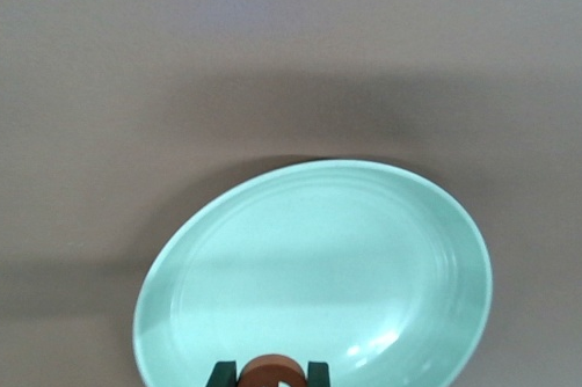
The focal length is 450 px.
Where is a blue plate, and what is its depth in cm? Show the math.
Pixel: (348, 264)
Endpoints: (150, 272), (488, 308)
Apparent span = sqrt((488 - 150)**2 + (308 - 272)**2) = 340 px
Actual span ~ 18.8 cm
Distance from the camera = focal length * actual span / apparent span = 450 * 18.8 / 340 = 24.9 cm
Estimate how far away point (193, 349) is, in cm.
25.5
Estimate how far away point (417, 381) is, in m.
0.290
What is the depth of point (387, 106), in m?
0.222
